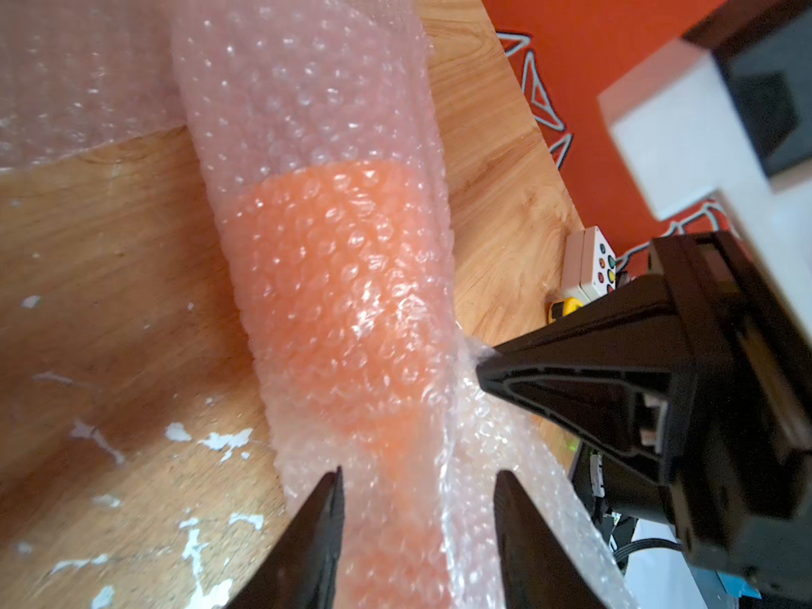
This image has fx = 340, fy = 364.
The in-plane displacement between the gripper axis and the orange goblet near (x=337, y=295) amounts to 3.0 centimetres left and 3.0 centimetres up.
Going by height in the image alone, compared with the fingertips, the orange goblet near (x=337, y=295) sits higher.
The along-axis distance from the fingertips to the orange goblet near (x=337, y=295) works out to 5.3 centimetres.
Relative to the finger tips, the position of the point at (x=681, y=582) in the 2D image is lower.
